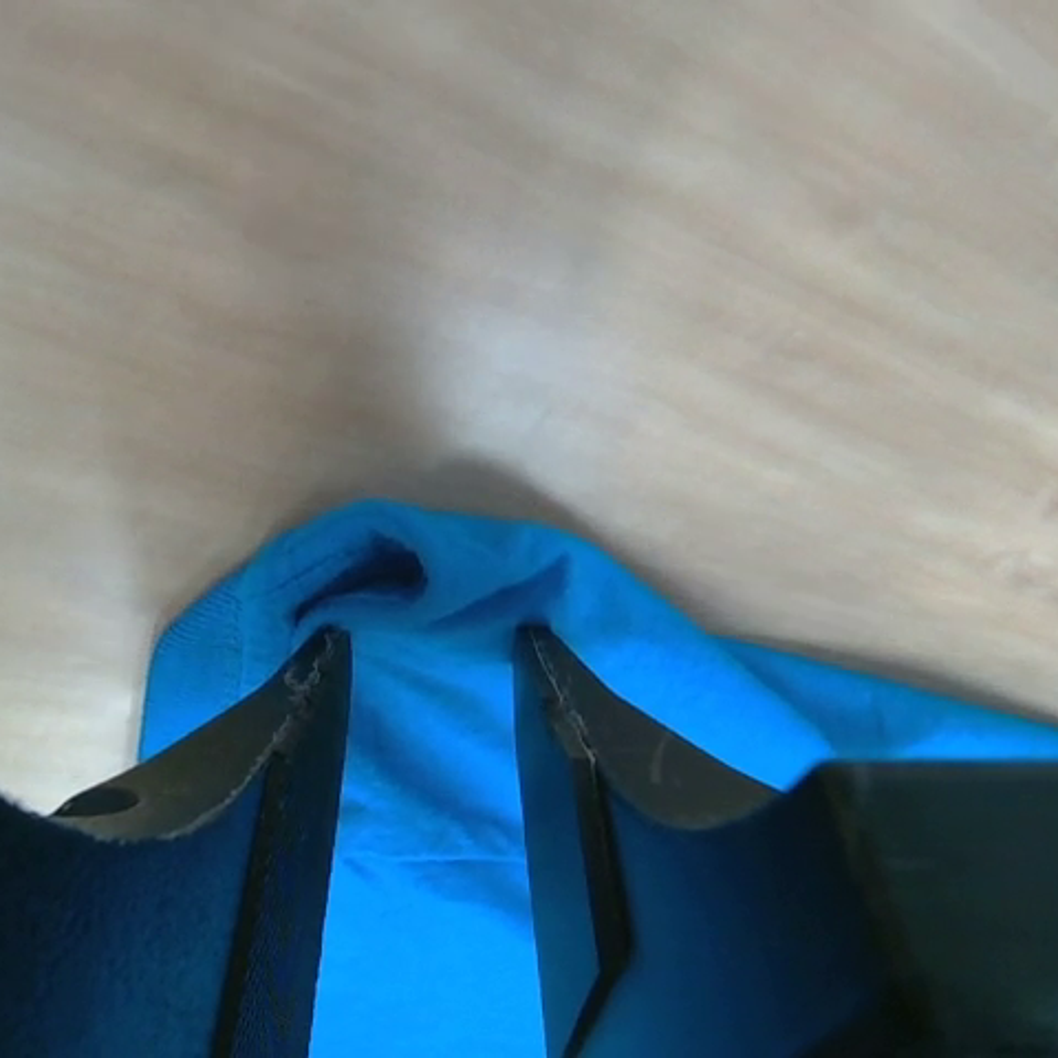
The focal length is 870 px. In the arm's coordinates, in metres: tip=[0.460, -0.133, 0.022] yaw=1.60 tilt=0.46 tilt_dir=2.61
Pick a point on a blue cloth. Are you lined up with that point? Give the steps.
Blue cloth: at (426, 953)
Going straight down, the gripper lands at: (430, 625)
Gap right in the picture ≈ -0.001 m
Gap up in the picture ≈ -0.095 m
Picture right, in the arm's axes = (cos(yaw), sin(yaw)) = (cos(1.60), sin(1.60)) = (-0.029, 1.000)
Picture up, in the arm's axes = (-sin(yaw), cos(yaw)) = (-1.000, -0.029)
Move = gap right × picture right + gap up × picture up = -0.001 × (-0.029, 1.000) + (-0.095) × (-1.000, -0.029) = (0.095, 0.002) m
Goal = tip + move = (0.460, -0.133) + (0.095, 0.002) = (0.555, -0.131) m
Distance to move = √(0.095² + 0.002²) = 0.095 m
Lined up (within 0.02 m)? 0.095 ≥ 0.02, so no
